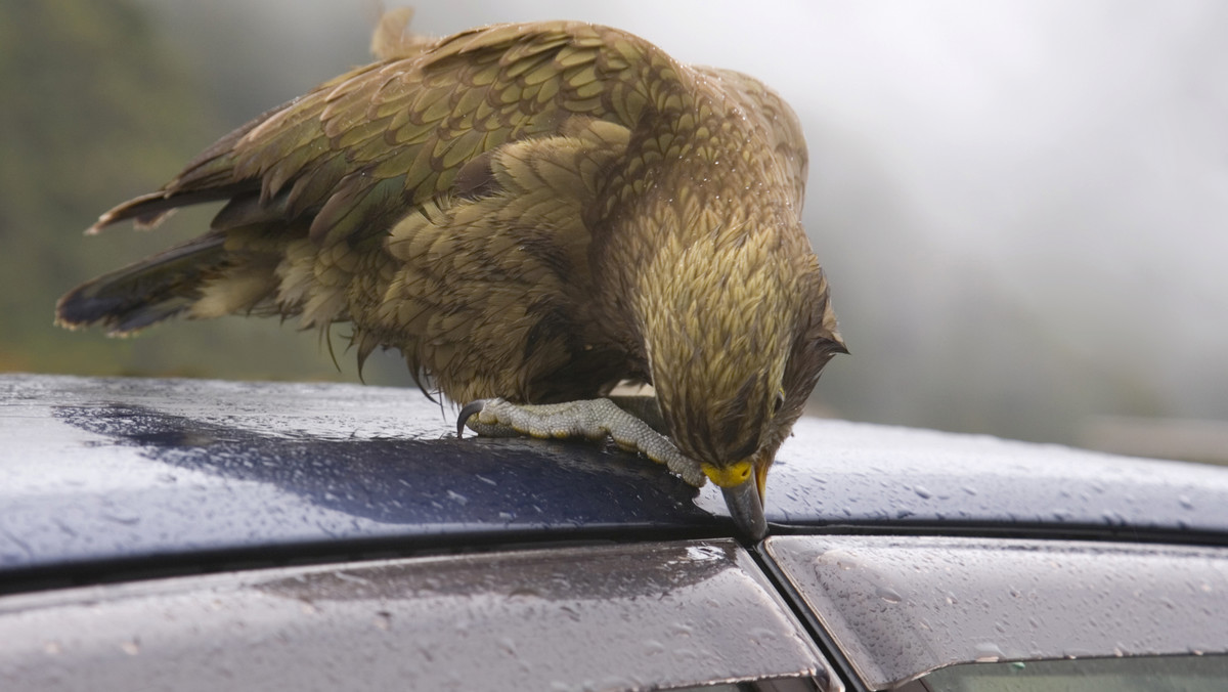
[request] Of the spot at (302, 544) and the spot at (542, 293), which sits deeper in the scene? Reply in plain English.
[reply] The spot at (542, 293) is deeper.
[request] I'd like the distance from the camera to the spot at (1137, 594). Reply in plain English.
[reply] Its depth is about 0.511 m.
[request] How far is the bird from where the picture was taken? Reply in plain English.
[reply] About 0.702 m from the camera.
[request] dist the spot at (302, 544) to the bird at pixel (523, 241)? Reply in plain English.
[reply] Just about 0.280 m.
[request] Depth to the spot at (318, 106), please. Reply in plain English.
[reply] Around 0.728 m.
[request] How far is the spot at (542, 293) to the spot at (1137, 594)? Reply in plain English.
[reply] Just about 0.308 m.
